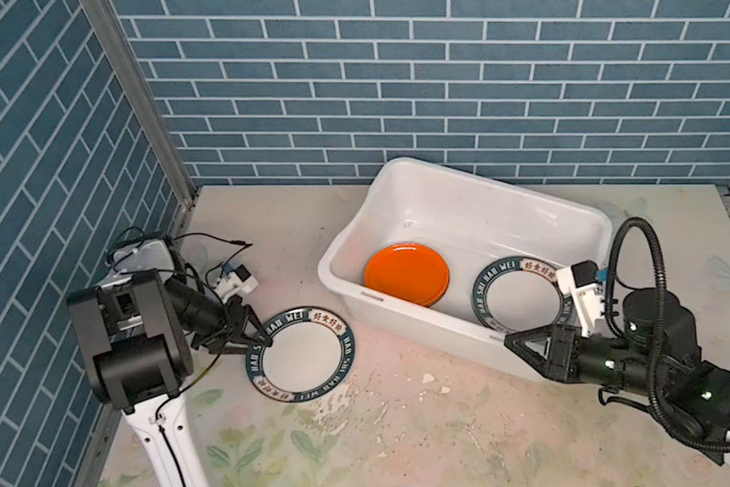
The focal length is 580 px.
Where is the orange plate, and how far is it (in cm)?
(416, 272), 106.3 cm
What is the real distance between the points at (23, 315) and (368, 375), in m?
0.492
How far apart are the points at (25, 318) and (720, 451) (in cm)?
86.5
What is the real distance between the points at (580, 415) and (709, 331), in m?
0.293
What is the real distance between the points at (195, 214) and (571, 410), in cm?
83.0
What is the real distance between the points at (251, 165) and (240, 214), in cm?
11.4
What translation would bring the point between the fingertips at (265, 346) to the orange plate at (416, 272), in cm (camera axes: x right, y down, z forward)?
25.1, -12.0, 8.2
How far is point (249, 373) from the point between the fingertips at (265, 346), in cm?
5.3
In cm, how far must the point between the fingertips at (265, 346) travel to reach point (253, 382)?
6.6
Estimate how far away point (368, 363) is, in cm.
97.8
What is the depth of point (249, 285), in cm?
98.8
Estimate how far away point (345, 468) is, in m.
0.869
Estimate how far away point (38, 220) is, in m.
0.803
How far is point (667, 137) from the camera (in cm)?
117.2
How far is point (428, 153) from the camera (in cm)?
120.0
